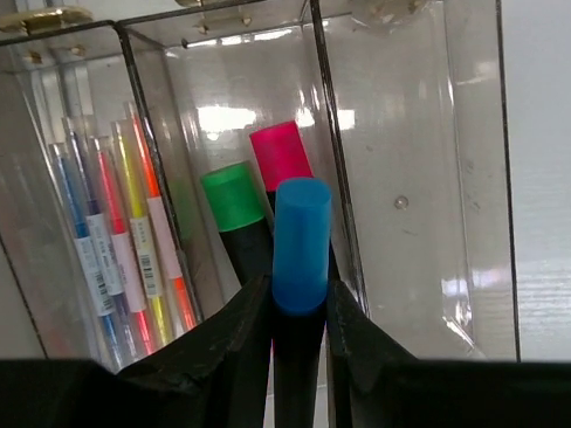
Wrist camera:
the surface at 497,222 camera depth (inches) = 10.9
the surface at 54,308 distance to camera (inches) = 9.9
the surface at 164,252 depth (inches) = 10.7
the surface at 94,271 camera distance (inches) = 10.6
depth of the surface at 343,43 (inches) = 9.9
